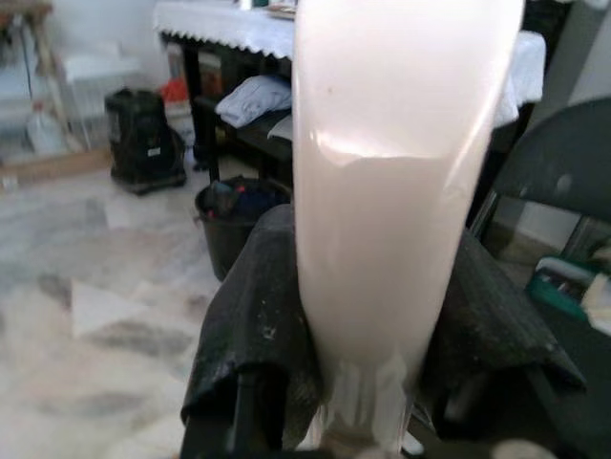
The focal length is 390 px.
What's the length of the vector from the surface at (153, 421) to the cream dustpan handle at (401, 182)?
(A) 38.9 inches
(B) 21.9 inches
(A)

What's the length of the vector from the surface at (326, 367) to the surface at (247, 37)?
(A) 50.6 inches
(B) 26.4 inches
(A)

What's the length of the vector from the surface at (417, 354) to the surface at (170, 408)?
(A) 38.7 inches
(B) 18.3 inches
(A)

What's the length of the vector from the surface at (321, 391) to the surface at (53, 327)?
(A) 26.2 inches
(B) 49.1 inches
(B)

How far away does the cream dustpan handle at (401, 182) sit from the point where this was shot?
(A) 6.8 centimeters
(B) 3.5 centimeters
(A)

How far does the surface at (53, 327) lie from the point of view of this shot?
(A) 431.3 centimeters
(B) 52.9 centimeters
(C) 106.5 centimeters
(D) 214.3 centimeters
(C)

